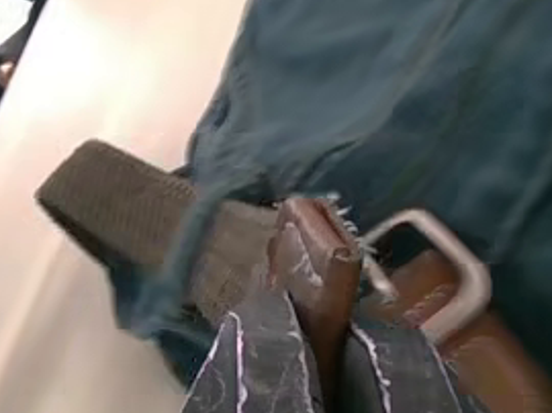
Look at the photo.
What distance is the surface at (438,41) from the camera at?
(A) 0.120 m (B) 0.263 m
B
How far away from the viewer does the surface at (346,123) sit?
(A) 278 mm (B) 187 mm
A
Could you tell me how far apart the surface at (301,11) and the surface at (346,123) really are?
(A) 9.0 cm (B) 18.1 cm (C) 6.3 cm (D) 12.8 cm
A
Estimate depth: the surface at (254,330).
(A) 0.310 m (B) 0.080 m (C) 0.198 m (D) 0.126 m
B
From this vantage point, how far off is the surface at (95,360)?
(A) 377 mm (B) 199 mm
A
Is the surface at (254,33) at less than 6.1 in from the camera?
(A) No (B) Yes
A
